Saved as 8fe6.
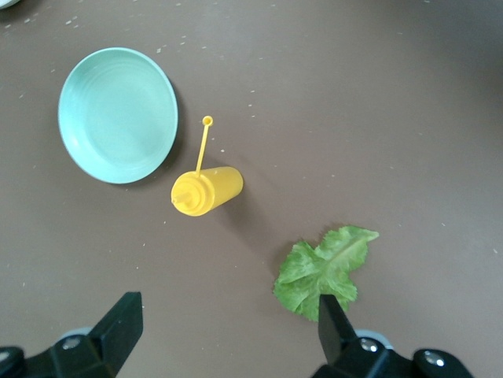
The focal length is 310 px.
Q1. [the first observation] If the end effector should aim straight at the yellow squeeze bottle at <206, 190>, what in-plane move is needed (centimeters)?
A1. left: 3.6cm, up: 4.1cm

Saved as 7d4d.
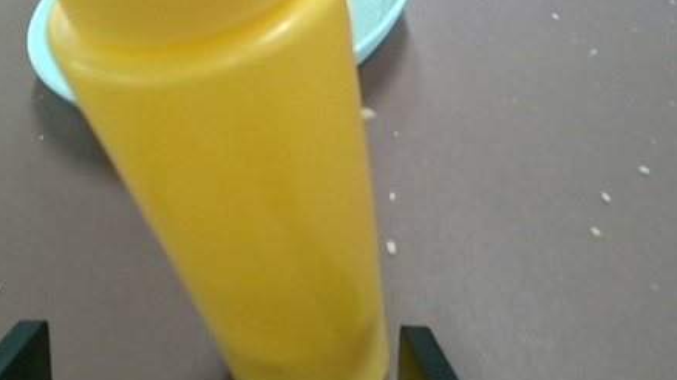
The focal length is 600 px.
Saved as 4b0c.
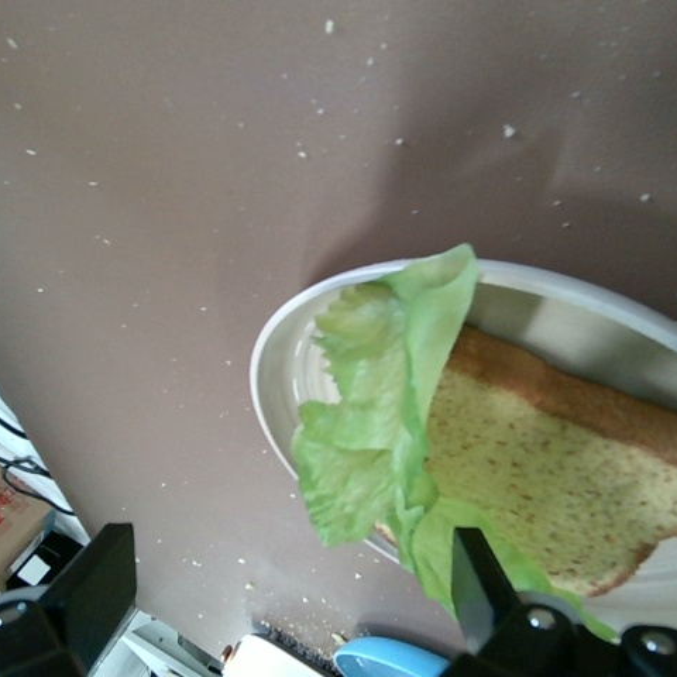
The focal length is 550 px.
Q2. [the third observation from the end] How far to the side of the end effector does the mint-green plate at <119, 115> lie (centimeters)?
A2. left: 19.6cm

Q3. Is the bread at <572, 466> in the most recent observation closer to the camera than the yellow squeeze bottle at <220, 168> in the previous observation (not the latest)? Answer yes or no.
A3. no

